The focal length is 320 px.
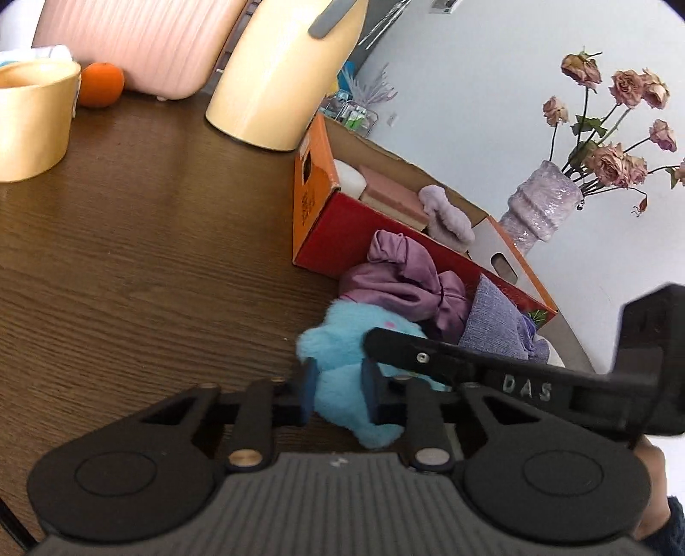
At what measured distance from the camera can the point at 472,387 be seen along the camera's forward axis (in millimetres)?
91

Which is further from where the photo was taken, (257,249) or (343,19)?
(343,19)

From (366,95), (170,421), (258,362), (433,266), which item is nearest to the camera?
(170,421)

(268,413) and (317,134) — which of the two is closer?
(268,413)

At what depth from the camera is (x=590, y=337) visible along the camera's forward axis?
584 mm

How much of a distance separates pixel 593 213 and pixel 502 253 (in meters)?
0.482

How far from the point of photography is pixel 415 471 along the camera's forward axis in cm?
5.6

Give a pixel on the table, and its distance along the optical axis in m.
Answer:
(129, 257), 0.161 m

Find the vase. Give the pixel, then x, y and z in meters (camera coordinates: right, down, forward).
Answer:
(540, 205), at (0.412, -0.165, 0.553)

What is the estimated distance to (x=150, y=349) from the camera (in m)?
0.135

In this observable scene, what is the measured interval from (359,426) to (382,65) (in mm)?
2586

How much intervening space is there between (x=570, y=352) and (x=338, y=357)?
1.872ft

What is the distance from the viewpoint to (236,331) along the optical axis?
0.172 m

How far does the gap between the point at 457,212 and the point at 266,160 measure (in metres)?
0.259

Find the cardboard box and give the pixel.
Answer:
[313, 201]

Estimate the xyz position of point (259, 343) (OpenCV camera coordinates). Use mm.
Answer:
(-46, 32, 175)

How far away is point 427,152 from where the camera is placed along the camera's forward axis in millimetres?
1339

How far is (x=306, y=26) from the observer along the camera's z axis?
0.253m

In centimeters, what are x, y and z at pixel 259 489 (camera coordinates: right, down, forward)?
(-1.5, 3.8, 4.9)

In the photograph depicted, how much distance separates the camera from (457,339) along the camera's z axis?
230mm
